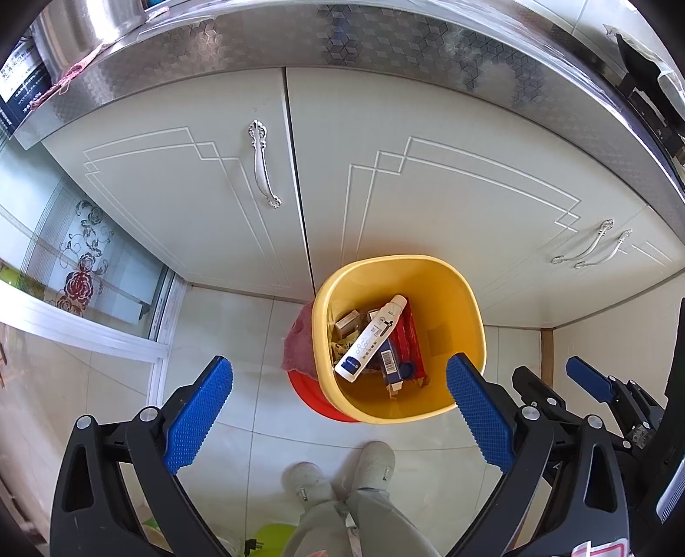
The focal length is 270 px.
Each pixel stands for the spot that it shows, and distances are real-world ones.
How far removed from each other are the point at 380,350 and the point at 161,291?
2.355ft

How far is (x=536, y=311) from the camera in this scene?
0.575 m

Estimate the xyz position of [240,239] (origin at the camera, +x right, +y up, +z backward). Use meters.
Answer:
(-0.175, 0.067, -0.434)

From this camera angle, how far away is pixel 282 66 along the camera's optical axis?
139 millimetres

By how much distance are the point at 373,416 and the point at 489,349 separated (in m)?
0.699

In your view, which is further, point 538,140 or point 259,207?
point 259,207

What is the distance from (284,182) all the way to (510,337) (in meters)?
0.897

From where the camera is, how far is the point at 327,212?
1.085ft

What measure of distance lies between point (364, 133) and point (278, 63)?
0.097 metres

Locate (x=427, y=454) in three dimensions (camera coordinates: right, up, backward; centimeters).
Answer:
(26.4, -54.2, -66.1)

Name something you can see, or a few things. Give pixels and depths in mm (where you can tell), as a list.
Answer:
- blue box [391,361]: 398 mm
- yellow bin [462,300]: 350 mm
- pink cloth [297,344]: 523 mm
- red packet [411,335]: 442 mm
- glass door [80,266]
- white tube [371,339]: 424 mm

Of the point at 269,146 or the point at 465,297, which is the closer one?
the point at 269,146

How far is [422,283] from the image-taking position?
0.399 meters

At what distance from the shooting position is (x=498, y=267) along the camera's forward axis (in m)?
0.384

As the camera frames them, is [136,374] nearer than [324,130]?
No

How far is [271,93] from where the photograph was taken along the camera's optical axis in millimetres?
170

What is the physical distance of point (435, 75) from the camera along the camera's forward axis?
0.409ft

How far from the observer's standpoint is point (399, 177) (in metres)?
0.250
